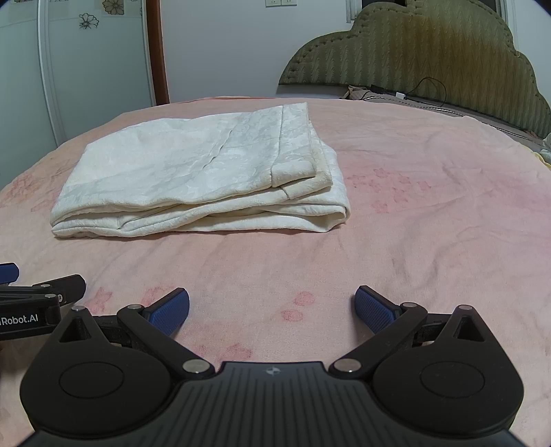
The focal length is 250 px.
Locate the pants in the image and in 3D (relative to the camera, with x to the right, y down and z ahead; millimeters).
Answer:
(193, 179), at (-52, -29, 160)

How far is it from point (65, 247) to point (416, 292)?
0.232 meters

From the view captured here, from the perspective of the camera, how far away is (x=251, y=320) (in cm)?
10.4

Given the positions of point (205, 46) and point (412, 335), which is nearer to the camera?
point (412, 335)

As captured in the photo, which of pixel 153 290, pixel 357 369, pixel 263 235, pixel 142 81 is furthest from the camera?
pixel 142 81

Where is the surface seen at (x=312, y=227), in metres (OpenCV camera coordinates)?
(0.022, 0.002, 0.149)

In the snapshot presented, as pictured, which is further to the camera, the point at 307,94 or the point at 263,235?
the point at 307,94

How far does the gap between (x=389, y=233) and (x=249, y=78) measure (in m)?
1.566

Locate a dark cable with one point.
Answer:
(443, 85)

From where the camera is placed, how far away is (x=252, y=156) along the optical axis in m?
0.181

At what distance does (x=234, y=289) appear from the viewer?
0.118m

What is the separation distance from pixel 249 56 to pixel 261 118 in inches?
55.62

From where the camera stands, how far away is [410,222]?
0.497 feet

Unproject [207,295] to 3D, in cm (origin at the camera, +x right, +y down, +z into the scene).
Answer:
(-3.1, 3.4, 11.5)

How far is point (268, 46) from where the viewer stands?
50.00 inches

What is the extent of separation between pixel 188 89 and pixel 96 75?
2.213 feet

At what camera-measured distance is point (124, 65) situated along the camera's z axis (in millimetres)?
1078

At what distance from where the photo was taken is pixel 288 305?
0.110 metres

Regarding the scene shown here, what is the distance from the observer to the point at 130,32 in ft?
3.400
